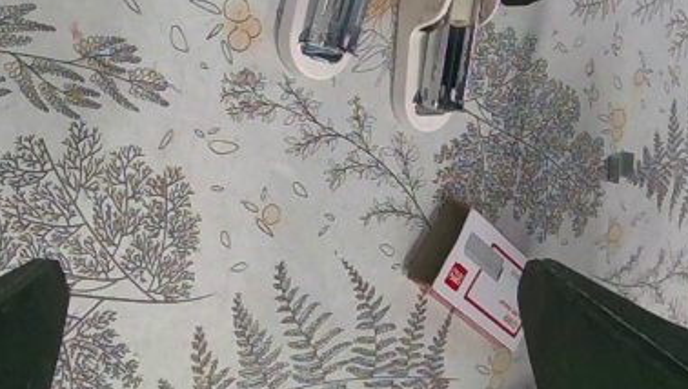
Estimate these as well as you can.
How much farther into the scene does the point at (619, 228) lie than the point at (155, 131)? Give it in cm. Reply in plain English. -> Close to 16.8 cm.
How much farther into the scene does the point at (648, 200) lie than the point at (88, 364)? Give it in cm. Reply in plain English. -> Close to 17.8 cm.
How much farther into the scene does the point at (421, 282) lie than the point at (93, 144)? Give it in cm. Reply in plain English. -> Close to 9.7 cm.
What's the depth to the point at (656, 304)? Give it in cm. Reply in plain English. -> Estimated at 44.9 cm.
